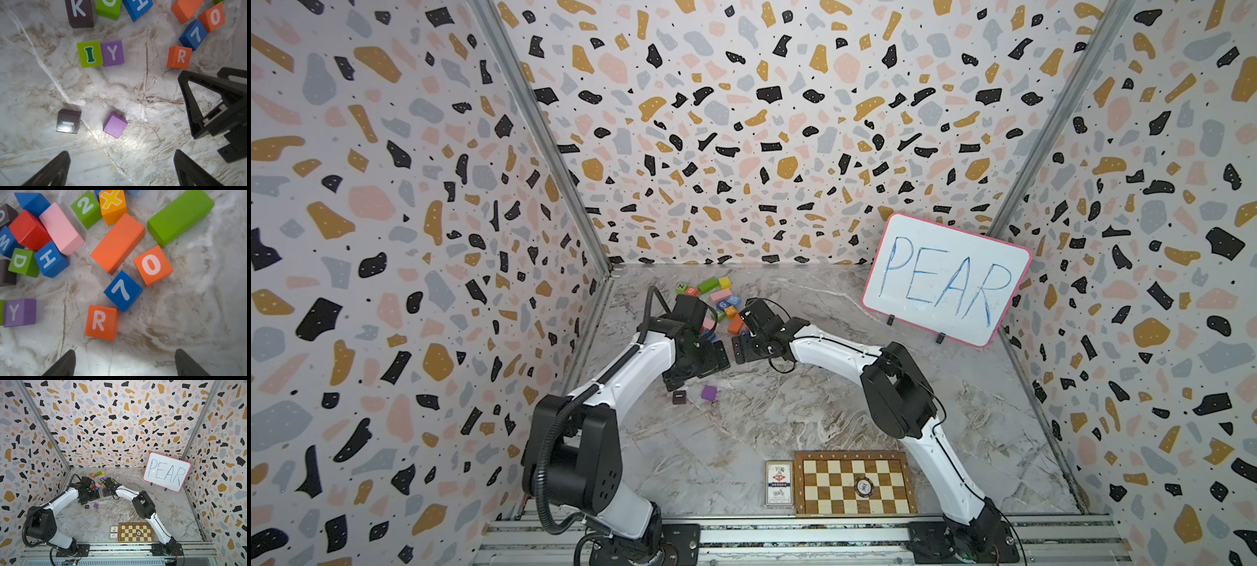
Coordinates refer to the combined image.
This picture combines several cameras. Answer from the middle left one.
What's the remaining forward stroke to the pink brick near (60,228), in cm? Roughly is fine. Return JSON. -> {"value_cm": 9}
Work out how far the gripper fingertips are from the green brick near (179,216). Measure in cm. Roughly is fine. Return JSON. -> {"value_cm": 13}
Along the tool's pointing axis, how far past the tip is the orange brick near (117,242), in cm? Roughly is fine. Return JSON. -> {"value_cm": 7}
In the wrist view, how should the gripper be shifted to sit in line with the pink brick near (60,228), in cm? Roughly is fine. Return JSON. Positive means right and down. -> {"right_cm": -8, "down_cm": -9}
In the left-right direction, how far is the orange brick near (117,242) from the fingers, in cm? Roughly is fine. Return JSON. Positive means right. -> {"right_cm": -1}
